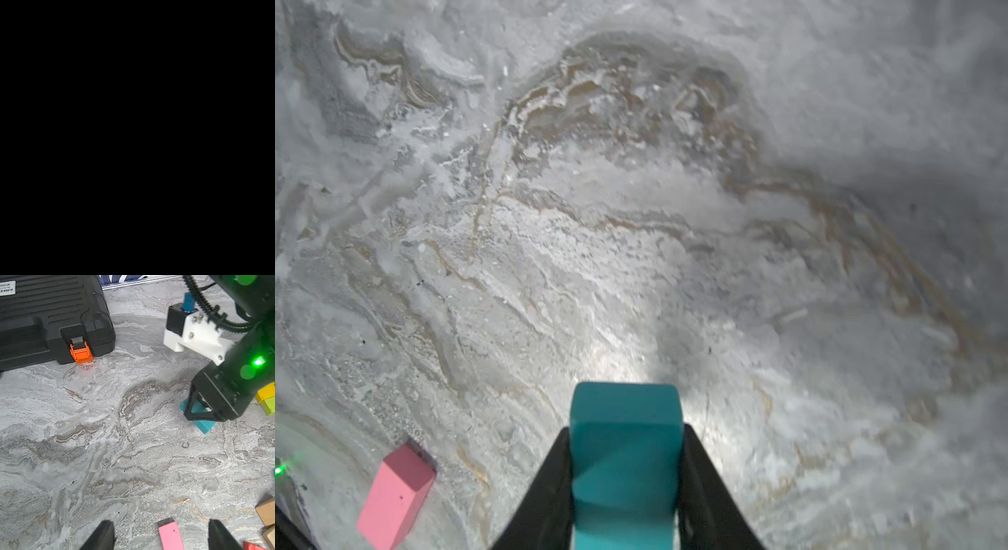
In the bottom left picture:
- need to line the fingers up with the pink block located at column 173, row 548, which way, left or right?
- right
- How far forward is the pink block located at column 173, row 548, measured from the fingertips along where the gripper points?
- 98 mm
